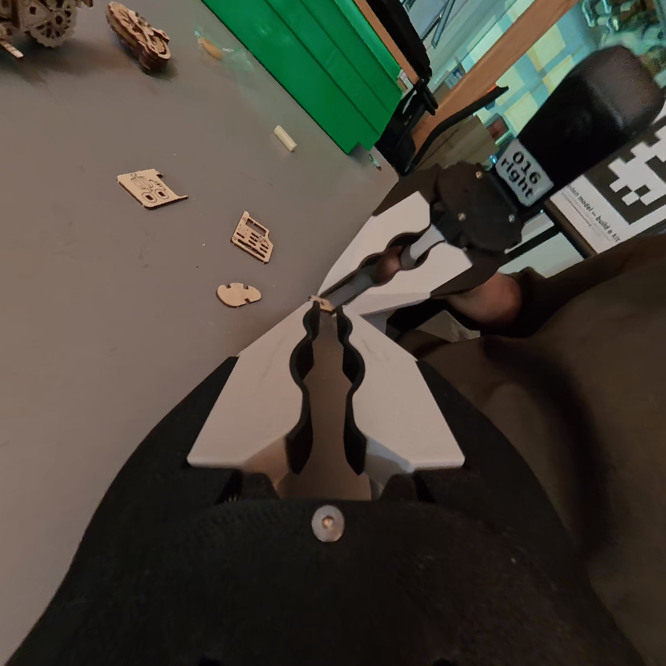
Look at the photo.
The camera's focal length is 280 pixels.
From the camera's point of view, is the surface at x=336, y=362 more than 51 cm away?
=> No.
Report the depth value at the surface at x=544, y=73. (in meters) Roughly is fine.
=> Approx. 4.20 m.
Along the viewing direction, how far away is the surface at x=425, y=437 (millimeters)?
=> Approx. 70 mm.
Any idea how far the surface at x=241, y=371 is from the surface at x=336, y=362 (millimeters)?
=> Approx. 123 mm.
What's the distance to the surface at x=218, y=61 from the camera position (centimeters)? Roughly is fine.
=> Approx. 29 cm.
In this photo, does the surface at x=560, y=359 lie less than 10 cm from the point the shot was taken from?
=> No.
